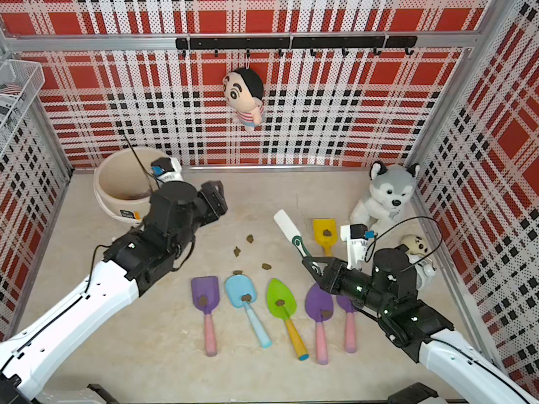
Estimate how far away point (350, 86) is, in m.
1.050
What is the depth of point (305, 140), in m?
1.221
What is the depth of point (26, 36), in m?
0.914
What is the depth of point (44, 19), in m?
0.886
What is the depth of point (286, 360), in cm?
84.3
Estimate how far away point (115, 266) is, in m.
0.511
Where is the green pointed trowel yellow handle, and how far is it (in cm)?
(280, 298), 94.0 cm
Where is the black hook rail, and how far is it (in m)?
(374, 42), 0.903 m
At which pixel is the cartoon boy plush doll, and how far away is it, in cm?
(243, 87), 92.0 cm
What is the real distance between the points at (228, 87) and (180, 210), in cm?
52.0
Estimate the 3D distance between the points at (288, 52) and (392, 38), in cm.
25.5
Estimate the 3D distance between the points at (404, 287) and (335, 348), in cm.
33.4
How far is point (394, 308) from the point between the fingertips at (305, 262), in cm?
21.5
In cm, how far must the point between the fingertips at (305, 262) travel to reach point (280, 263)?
21.9
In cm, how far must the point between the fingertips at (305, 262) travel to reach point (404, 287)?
22.7
